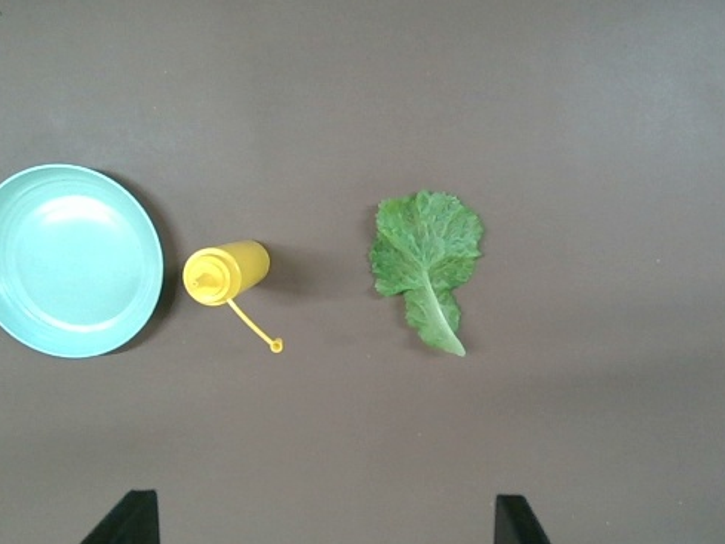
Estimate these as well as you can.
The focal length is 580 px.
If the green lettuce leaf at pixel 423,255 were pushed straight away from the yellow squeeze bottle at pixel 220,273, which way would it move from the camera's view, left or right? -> right
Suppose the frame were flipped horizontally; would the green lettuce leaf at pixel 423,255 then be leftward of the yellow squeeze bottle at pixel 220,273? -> yes
